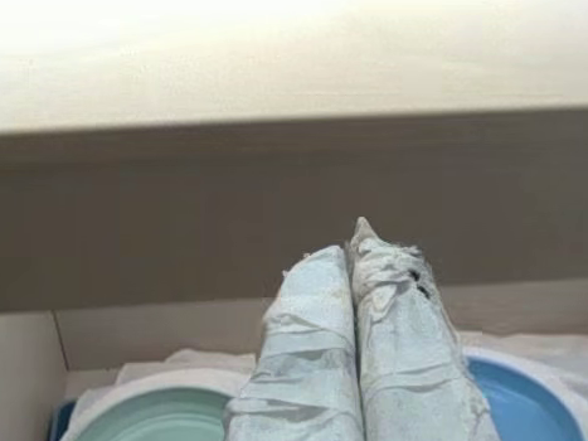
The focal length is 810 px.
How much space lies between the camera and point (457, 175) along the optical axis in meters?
0.352

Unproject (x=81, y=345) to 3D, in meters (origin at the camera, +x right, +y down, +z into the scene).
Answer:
(-0.234, 0.138, 0.868)

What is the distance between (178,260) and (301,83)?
0.095 meters

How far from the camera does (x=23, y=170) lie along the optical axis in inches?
12.95

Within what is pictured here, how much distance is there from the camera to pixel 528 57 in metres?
0.378

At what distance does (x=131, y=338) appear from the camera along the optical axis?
0.868 meters

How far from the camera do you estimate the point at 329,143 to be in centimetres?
33.7

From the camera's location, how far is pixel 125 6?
16.61 inches

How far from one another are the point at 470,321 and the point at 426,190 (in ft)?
1.894

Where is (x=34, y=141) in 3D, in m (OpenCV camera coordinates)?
(-0.103, -0.030, 0.323)

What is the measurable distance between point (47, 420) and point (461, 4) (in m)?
0.556

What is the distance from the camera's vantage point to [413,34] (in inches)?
15.67

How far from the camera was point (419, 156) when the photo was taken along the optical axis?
1.128 feet

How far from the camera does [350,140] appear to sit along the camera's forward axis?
0.337 meters

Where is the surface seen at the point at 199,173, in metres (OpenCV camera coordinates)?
(-0.040, -0.019, 0.338)
